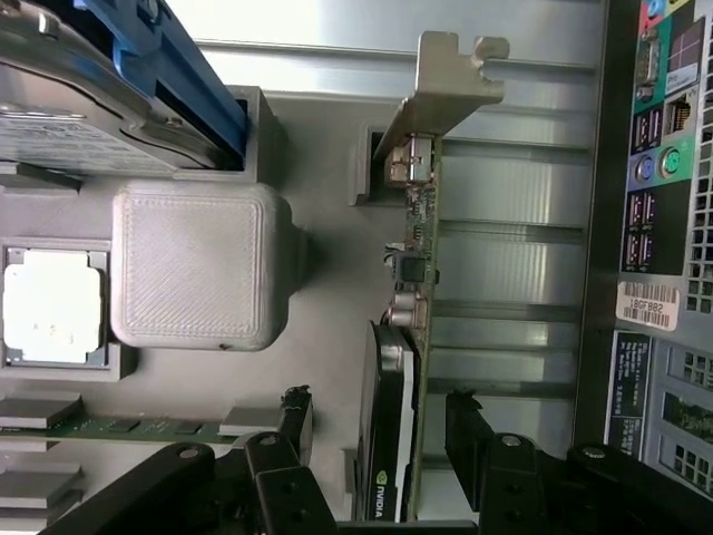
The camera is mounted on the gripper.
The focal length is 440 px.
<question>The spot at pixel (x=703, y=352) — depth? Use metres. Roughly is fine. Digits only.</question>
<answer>0.16</answer>
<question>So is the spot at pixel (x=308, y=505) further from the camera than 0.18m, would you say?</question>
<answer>no</answer>
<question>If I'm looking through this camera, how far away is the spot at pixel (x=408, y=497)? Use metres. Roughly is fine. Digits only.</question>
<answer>0.14</answer>
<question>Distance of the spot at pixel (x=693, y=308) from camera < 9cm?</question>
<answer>no</answer>
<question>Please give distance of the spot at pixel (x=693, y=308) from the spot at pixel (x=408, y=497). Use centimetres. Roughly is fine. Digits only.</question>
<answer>12</answer>
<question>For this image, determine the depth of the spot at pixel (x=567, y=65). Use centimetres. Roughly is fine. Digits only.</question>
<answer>21</answer>
